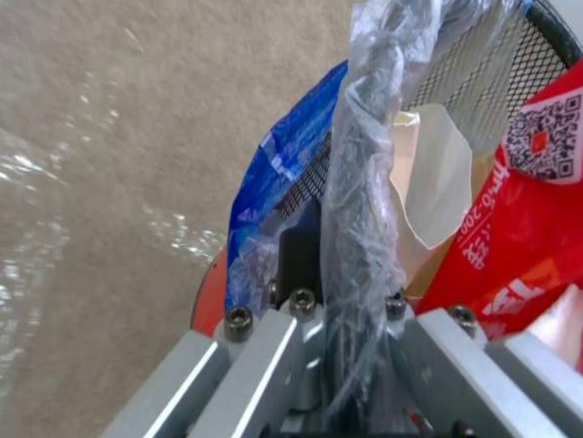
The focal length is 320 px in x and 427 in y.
What depth does the camera see the spot at pixel 97,336 at?
A: 0.11 metres
B: 0.19 metres
C: 0.53 metres
D: 0.31 metres
-> D
If I'm looking through this camera, how far away is the spot at pixel 179,191?
A: 1.88 metres
B: 0.86 metres
C: 0.40 metres
-> C
which one is more distant the spot at pixel 76,266 or the spot at pixel 224,129
A: the spot at pixel 224,129
B: the spot at pixel 76,266
-> A
